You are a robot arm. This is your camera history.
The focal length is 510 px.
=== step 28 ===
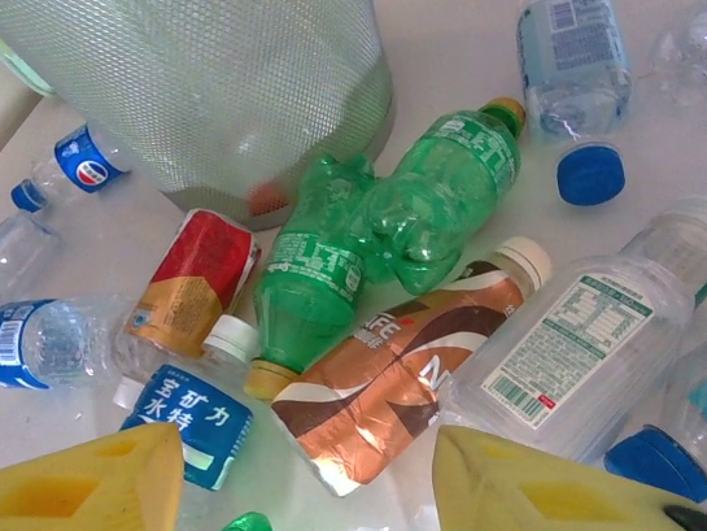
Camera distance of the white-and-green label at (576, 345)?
0.200 m
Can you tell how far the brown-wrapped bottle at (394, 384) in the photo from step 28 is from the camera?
0.228 m
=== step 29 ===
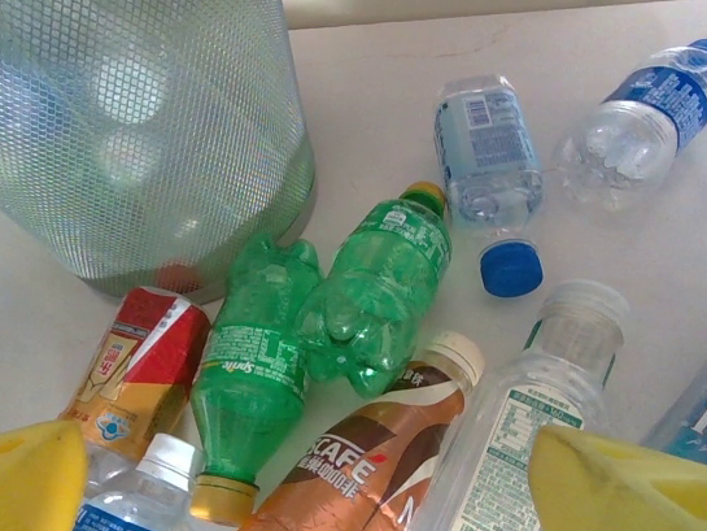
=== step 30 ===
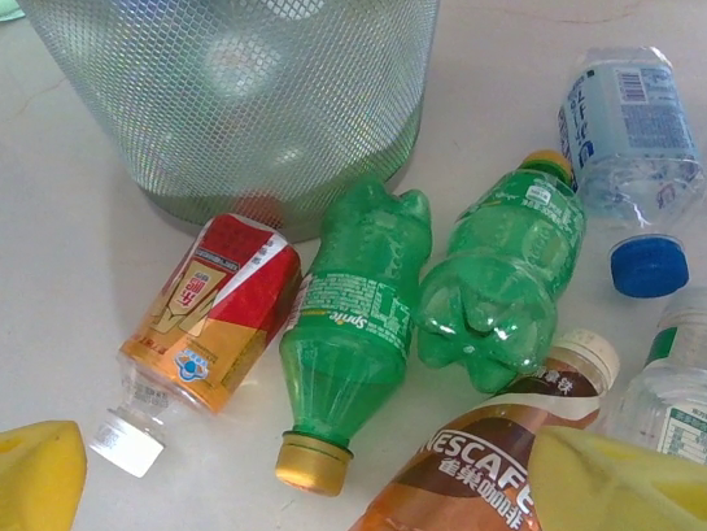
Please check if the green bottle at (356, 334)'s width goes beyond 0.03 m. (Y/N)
Y
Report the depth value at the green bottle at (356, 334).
0.224 m
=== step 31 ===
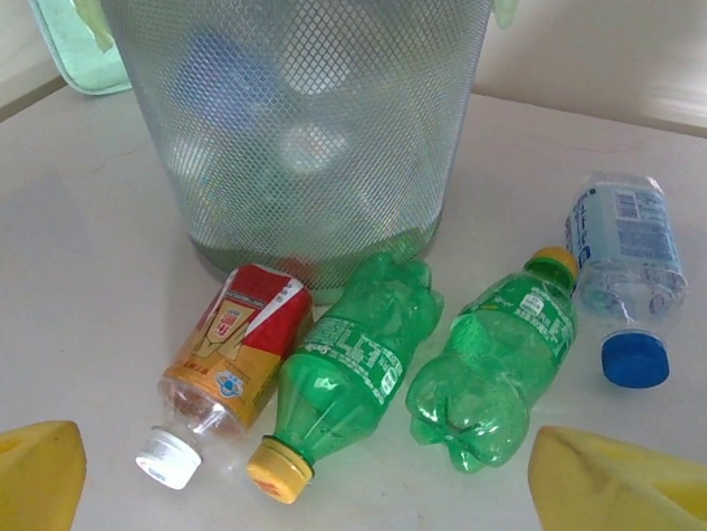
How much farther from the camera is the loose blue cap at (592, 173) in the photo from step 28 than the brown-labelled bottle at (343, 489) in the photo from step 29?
0.060 m
